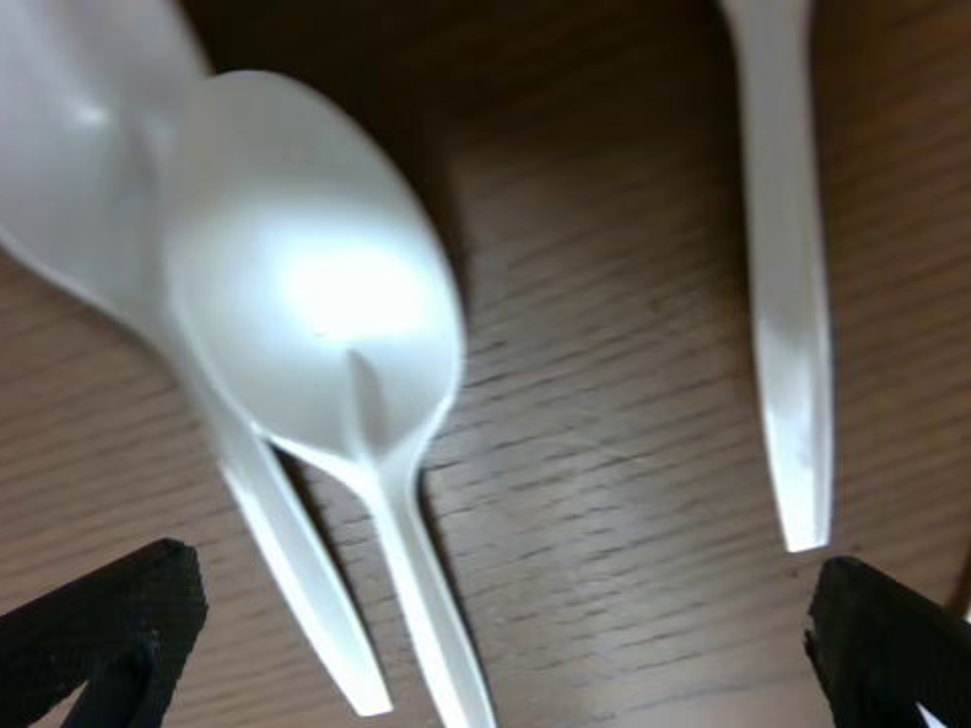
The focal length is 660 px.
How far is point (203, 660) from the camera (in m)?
0.14
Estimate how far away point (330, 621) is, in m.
0.14
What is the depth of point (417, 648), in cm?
13.8
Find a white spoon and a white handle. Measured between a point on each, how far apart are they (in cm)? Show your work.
White spoon: pixel (308, 269), depth ≈ 9.2 cm
White handle: pixel (787, 130), depth ≈ 9.2 cm
Difference across the image ≈ 7.0 cm
Depth difference = 9.2 − 9.2 = 0.0 cm
Straight-line distance = √(difference across the image² + depth difference²) = √(7.0² + 0.0²) = 7.0 cm
